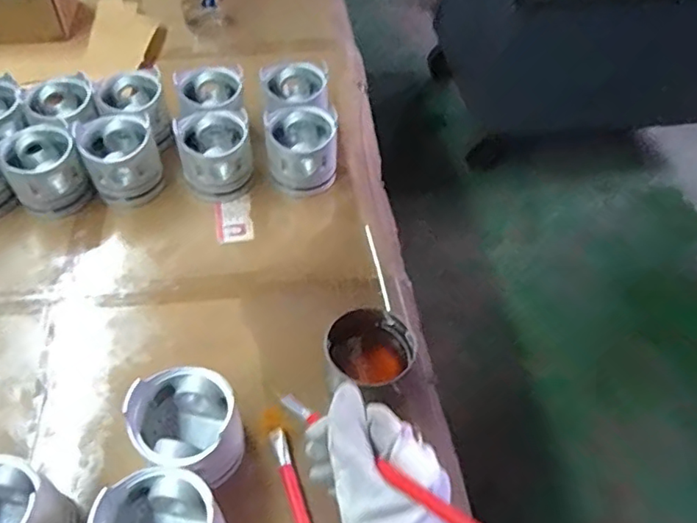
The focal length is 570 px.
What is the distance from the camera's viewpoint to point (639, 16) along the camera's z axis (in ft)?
6.19

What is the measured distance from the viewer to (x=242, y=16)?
4.017 feet

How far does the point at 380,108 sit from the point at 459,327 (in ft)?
3.71

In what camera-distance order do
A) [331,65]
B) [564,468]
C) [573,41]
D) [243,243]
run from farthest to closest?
1. [573,41]
2. [564,468]
3. [331,65]
4. [243,243]

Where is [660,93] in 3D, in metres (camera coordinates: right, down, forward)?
(1.042, -0.562, 1.970)

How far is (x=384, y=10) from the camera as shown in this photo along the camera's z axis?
8.718 feet

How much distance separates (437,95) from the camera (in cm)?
234.6

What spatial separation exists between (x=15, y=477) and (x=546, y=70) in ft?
6.58

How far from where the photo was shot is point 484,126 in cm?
215.4

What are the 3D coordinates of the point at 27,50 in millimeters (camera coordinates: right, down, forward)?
(-627, -412, 1097)

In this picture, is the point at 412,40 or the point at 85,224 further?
the point at 412,40

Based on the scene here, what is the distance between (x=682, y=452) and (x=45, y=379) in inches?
67.34

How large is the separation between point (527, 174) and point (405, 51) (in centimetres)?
82.5

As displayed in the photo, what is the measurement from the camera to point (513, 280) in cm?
178.6

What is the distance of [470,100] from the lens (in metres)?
2.24

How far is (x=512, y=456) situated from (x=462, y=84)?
1409 millimetres

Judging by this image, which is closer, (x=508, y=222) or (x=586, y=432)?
(x=586, y=432)

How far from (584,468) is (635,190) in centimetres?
94.4

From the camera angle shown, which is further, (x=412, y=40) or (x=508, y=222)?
(x=412, y=40)

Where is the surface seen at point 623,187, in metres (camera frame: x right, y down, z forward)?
(0.945, -0.252, 2.011)

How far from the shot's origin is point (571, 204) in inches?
80.98

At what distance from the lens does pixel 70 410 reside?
663 mm

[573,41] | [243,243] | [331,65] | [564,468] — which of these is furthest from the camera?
[573,41]
